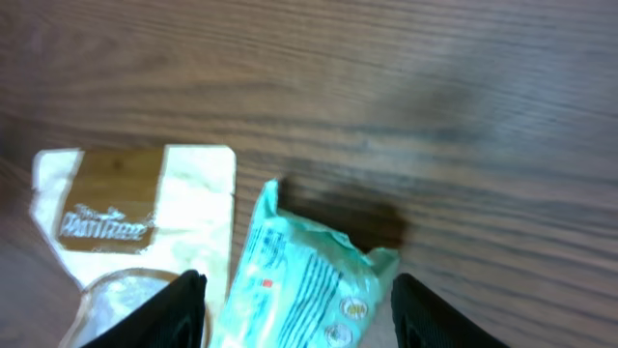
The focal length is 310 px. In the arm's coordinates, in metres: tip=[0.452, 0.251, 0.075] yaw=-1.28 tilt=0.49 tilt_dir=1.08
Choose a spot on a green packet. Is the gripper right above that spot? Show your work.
Green packet: at (310, 286)
Spot straight below the gripper: (343, 243)
Gap right in the picture ≈ -0.015 m
Gap up in the picture ≈ -0.021 m
Picture right, in the arm's axes = (cos(yaw), sin(yaw)) = (cos(-1.28), sin(-1.28)) = (0.287, -0.958)
Picture up, in the arm's axes = (-sin(yaw), cos(yaw)) = (0.958, 0.287)
Move = gap right × picture right + gap up × picture up = -0.015 × (0.287, -0.958) + (-0.021) × (0.958, 0.287) = (-0.024, 0.008) m
New position = tip + move = (0.452, 0.251) + (-0.024, 0.008) = (0.428, 0.259) m
Distance to move = √((-0.024)² + 0.008²) = 0.025 m
Lined up (within 0.02 m)? 0.025 ≥ 0.02, so no
